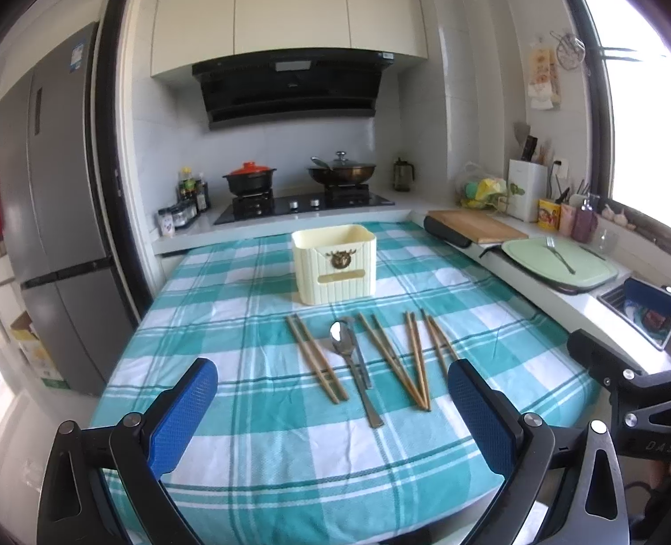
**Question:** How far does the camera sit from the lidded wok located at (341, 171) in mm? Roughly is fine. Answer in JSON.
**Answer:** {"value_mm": 1099}

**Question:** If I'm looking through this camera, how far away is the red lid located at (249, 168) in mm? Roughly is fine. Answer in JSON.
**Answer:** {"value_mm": 1106}

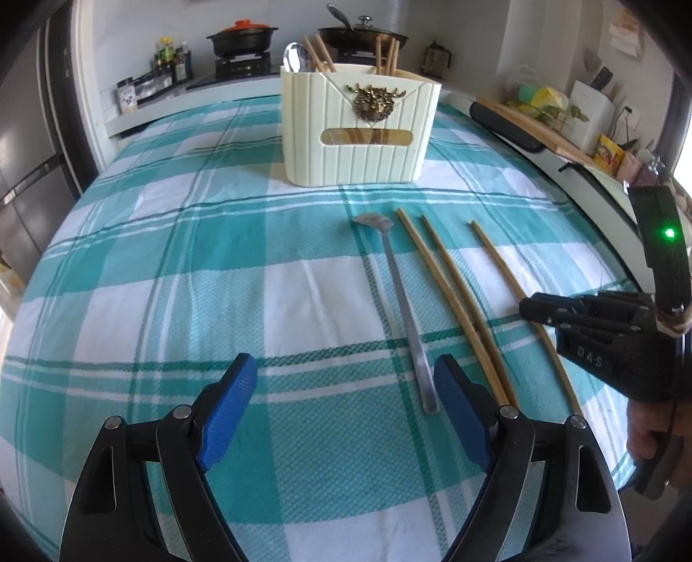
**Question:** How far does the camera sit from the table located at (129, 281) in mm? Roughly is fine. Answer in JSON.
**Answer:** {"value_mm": 176}

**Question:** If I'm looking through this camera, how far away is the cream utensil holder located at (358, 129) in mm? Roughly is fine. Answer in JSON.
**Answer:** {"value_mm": 225}

